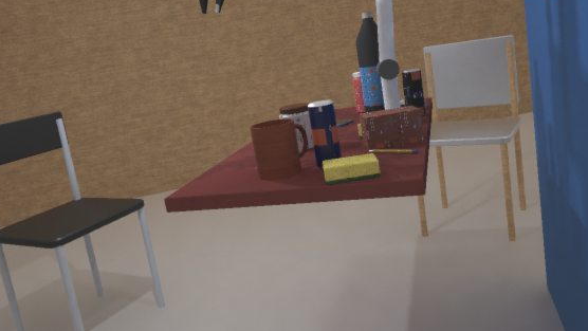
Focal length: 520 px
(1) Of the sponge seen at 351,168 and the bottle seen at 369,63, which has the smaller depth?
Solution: the sponge
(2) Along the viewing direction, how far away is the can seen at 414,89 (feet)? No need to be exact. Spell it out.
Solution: five feet
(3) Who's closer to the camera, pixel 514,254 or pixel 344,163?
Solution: pixel 344,163
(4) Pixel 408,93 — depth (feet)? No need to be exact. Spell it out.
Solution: five feet
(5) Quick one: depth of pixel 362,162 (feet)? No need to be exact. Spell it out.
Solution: three feet
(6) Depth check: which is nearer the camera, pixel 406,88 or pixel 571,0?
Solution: pixel 571,0
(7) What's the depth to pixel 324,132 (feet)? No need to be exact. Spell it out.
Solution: three feet
